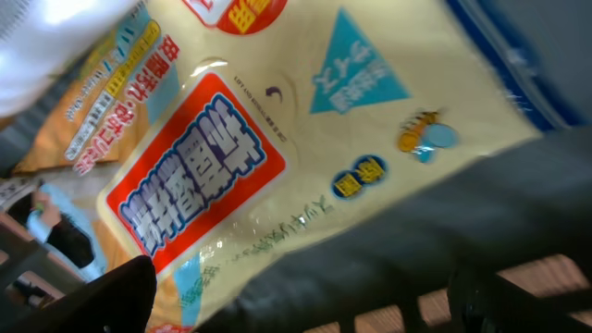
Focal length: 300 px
tool tip to the white bottle near (x=50, y=28), distance please 4.3 in
